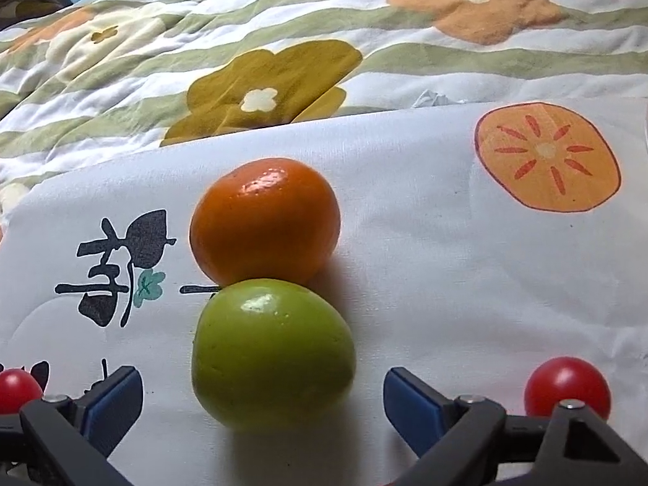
The distance separating the small red tomato located at <564, 377> and the orange located at <269, 218> is roughly 12 cm.
Width-wise, the green apple located at <272, 352> comes in at 5 cm.
The green apple located at <272, 352> appears at a camera distance of 14 cm.
